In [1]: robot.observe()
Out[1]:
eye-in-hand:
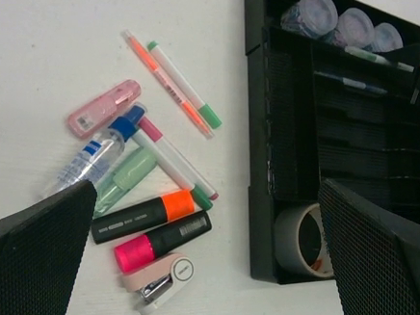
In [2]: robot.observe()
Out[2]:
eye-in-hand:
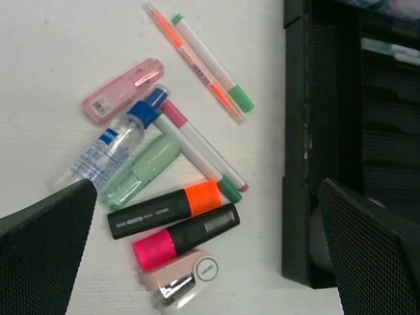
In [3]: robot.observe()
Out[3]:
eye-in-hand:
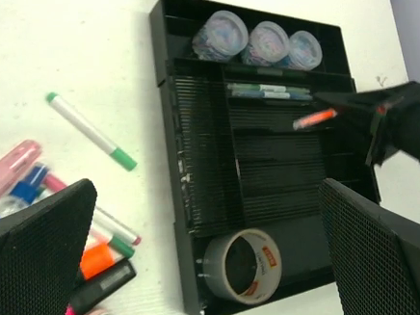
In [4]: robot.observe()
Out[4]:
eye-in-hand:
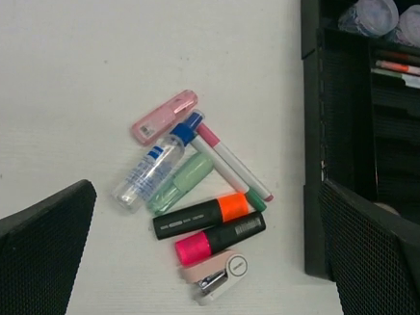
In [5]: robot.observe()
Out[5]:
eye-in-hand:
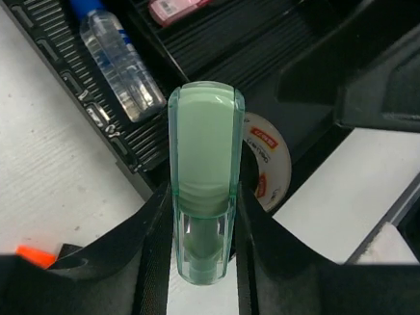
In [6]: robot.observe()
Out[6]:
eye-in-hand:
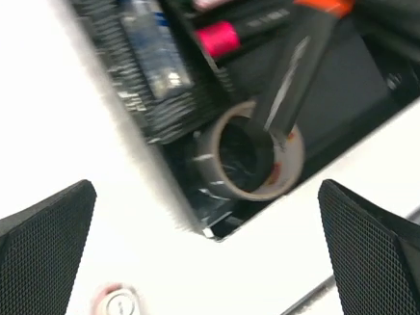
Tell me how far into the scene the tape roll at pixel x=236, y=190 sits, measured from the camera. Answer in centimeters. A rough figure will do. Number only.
30
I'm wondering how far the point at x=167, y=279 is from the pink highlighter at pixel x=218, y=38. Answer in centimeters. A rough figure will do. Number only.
22
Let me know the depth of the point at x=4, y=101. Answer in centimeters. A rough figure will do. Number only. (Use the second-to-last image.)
28
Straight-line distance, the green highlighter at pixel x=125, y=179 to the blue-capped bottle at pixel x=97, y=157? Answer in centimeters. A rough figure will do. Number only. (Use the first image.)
4
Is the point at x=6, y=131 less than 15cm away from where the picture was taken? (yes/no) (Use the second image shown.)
No
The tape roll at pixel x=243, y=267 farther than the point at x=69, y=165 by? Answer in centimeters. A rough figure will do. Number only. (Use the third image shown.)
7
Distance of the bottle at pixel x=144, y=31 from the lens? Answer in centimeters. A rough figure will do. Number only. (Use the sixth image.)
31
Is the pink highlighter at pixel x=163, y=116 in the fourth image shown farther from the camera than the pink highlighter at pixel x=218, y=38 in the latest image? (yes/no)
Yes
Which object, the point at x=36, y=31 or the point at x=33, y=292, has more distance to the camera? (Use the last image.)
point at x=36, y=31
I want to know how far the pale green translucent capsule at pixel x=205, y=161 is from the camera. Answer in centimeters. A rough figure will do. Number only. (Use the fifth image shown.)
13
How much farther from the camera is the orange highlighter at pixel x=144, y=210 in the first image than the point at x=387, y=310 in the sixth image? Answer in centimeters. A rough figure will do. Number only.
29
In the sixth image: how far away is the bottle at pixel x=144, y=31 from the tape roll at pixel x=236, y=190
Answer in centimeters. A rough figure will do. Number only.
15
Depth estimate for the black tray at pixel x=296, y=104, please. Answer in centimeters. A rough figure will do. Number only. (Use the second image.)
39
